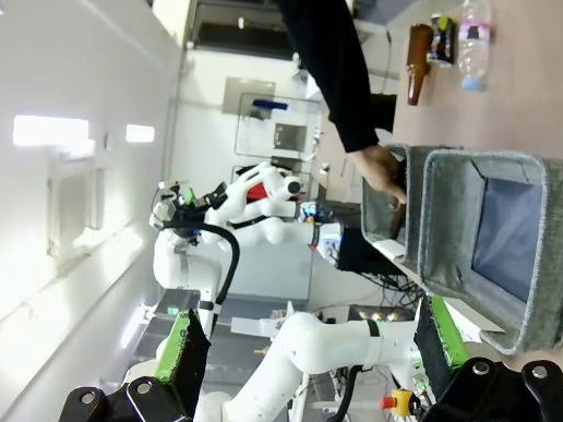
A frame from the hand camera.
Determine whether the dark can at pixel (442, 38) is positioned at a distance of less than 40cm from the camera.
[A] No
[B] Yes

A

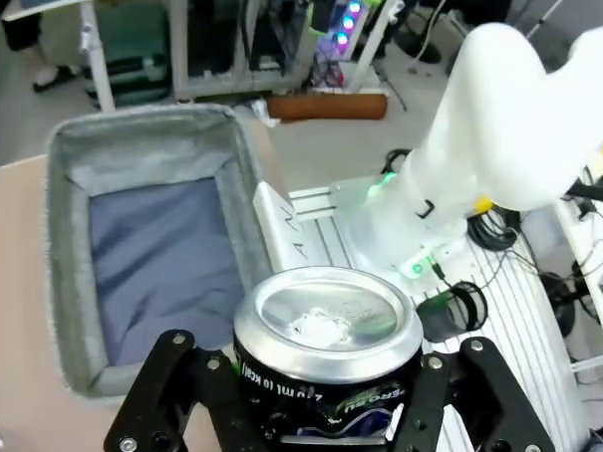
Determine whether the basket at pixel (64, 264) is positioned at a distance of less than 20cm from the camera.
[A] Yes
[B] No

B

